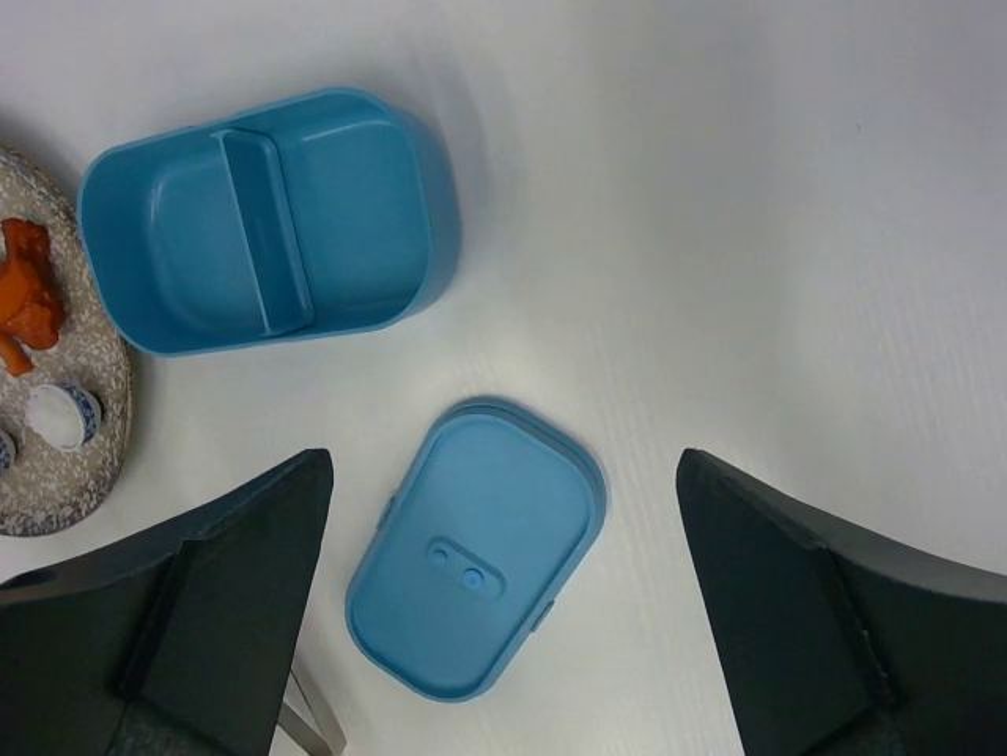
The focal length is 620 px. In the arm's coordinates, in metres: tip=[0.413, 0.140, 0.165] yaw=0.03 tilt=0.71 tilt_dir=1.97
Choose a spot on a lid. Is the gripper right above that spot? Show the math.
Lid: pixel (494, 515)
Where the gripper would land: (602, 357)
Error right in the picture ≈ -0.055 m
Error up in the picture ≈ -0.084 m
Picture right, in the arm's axes = (cos(yaw), sin(yaw)) = (cos(0.03), sin(0.03)) = (1.000, 0.030)
Picture up, in the arm's axes = (-sin(yaw), cos(yaw)) = (-0.030, 1.000)
Move = error right * picture right + error up * picture up = -0.055 * (1.000, 0.030) + (-0.084) * (-0.030, 1.000) = (-0.052, -0.086) m
New position = tip + move = (0.413, 0.140) + (-0.052, -0.086) = (0.361, 0.054) m
Distance to move = sqrt((-0.052)^2 + (-0.086)^2) = 0.100 m
Lined up (within 0.02 m)? 0.100 >= 0.02, so no
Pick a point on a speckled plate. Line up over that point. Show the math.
Speckled plate: pixel (51, 489)
Where the gripper would land: (602, 357)
Error right in the picture ≈ -0.365 m
Error up in the picture ≈ -0.101 m
Picture right, in the arm's axes = (cos(yaw), sin(yaw)) = (cos(0.03), sin(0.03)) = (1.000, 0.030)
Picture up, in the arm's axes = (-sin(yaw), cos(yaw)) = (-0.030, 1.000)
Move = error right * picture right + error up * picture up = -0.365 * (1.000, 0.030) + (-0.101) * (-0.030, 1.000) = (-0.362, -0.112) m
New position = tip + move = (0.413, 0.140) + (-0.362, -0.112) = (0.051, 0.028) m
Distance to move = sqrt((-0.362)^2 + (-0.112)^2) = 0.379 m
Lined up before the move (within 0.02 m)? 0.379 >= 0.02, so no
